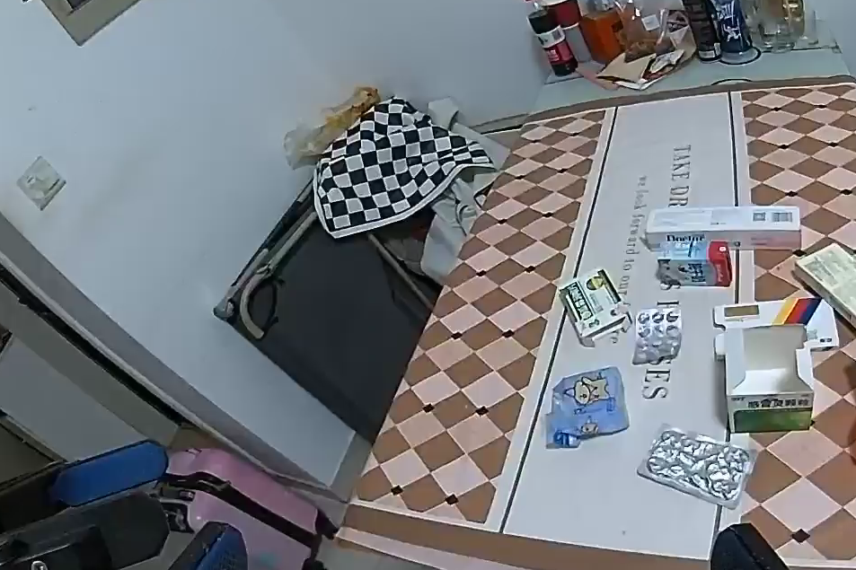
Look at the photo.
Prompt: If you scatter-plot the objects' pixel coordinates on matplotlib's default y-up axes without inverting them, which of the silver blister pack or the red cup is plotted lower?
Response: The red cup

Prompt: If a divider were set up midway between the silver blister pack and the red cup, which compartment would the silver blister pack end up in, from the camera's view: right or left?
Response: Right

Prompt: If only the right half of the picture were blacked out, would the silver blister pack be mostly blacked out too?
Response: Yes

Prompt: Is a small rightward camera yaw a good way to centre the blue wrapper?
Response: Yes

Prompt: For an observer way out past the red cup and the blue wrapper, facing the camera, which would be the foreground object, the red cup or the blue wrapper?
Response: The red cup

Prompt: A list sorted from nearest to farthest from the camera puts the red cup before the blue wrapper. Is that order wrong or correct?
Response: Wrong

